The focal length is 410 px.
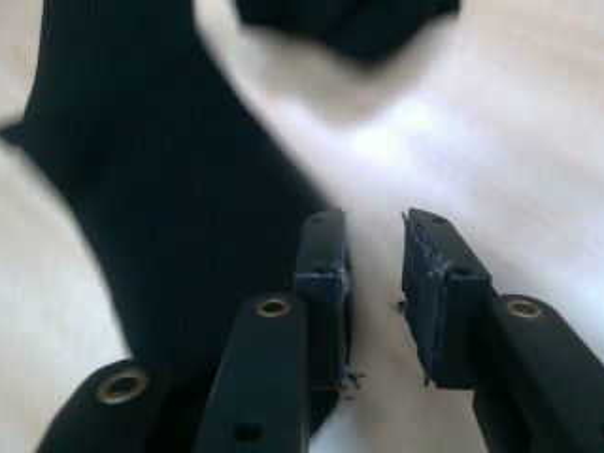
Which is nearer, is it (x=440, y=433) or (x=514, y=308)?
(x=514, y=308)

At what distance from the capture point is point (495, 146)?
0.138 m

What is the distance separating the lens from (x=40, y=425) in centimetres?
14.2

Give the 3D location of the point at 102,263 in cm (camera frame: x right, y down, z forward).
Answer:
(-7.2, 1.3, 15.6)

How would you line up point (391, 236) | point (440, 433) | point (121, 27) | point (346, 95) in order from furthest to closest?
1. point (121, 27)
2. point (346, 95)
3. point (391, 236)
4. point (440, 433)

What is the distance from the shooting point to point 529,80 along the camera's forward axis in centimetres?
14.3

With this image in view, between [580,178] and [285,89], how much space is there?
112 mm

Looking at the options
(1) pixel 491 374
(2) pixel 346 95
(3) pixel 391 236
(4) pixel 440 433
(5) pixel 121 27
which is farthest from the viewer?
(5) pixel 121 27

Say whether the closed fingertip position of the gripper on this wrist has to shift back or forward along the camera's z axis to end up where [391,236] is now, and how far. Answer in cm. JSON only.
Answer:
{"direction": "forward", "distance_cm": 2.5}

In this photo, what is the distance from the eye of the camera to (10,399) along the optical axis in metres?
0.147

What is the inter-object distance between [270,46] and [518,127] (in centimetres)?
10.4

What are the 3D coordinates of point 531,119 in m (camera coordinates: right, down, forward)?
(0.081, -0.038, 0.138)

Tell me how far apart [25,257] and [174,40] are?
10.7 cm

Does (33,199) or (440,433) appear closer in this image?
(440,433)

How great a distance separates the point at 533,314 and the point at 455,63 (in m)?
0.116

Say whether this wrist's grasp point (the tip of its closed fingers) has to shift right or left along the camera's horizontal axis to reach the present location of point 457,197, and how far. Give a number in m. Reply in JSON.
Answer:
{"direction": "right", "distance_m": 0.035}

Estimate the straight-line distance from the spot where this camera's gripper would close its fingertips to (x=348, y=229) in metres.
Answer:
0.030

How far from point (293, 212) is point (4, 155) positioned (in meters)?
0.135

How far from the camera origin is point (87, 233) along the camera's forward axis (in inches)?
6.37

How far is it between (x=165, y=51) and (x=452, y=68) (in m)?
0.120

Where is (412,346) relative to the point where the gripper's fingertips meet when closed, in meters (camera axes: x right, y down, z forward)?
(0.016, 0.030, 0.013)

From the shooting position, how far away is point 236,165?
156 millimetres

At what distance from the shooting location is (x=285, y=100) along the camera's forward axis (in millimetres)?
163

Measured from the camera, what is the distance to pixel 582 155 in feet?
0.429

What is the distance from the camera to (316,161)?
0.497ft

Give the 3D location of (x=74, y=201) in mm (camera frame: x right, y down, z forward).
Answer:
(-89, -10, 168)

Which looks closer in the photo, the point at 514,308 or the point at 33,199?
the point at 514,308
